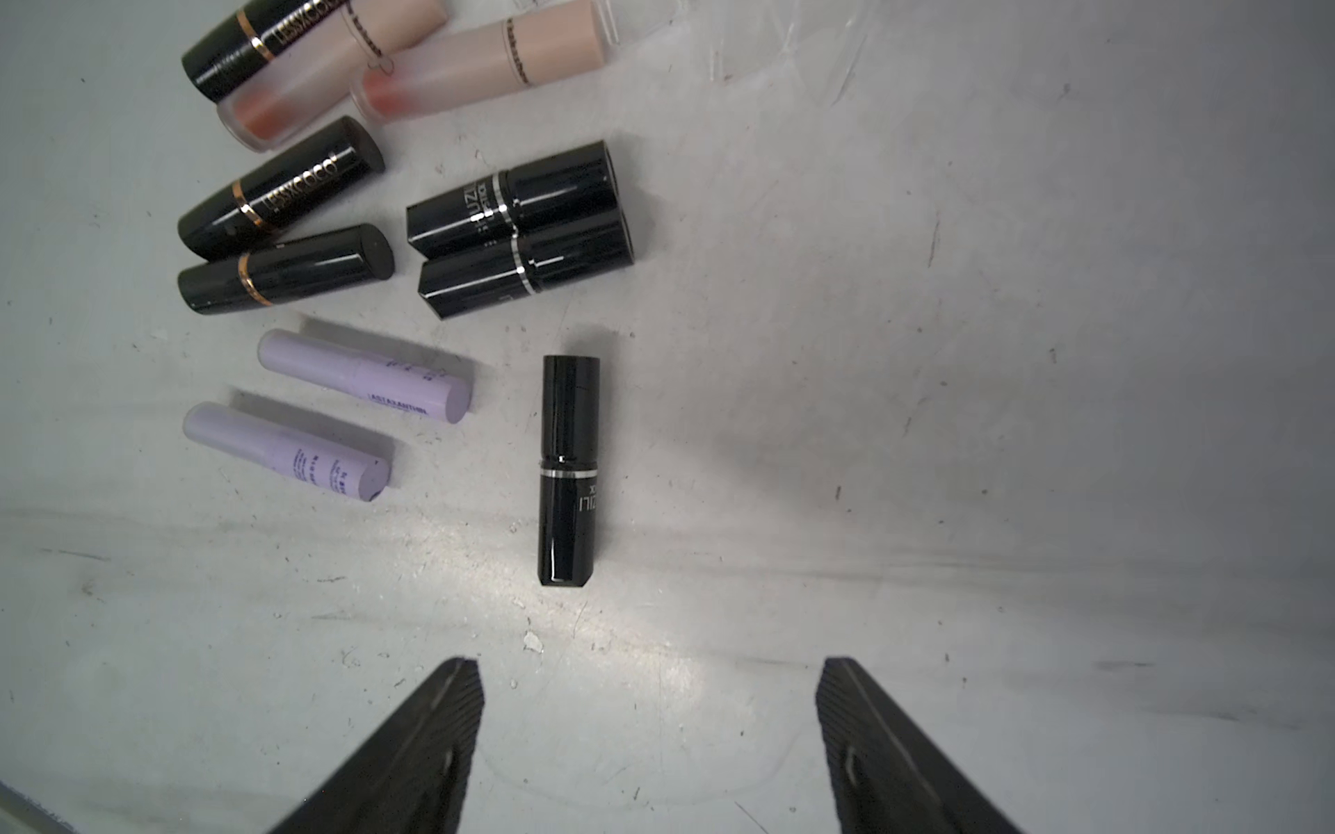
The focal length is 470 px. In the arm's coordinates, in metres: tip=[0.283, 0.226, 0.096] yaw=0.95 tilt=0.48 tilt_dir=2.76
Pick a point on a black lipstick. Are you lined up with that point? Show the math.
Black lipstick: pixel (567, 502)
Going straight down, the gripper lands at: (678, 561)
Error right in the image: about -0.036 m
Error up in the image: about 0.023 m
Image right, in the arm's axes = (cos(yaw), sin(yaw)) = (cos(0.95), sin(0.95)) = (0.582, 0.813)
Image up, in the arm's axes = (-sin(yaw), cos(yaw)) = (-0.813, 0.582)
Move = error right * image right + error up * image up = -0.036 * (0.582, 0.813) + 0.023 * (-0.813, 0.582) = (-0.040, -0.016) m
Goal = tip + move = (0.283, 0.226) + (-0.040, -0.016) = (0.243, 0.210) m
Length of the move = sqrt((-0.040)^2 + (-0.016)^2) = 0.043 m
Lined up (within 0.02 m)? 0.043 >= 0.02, so no
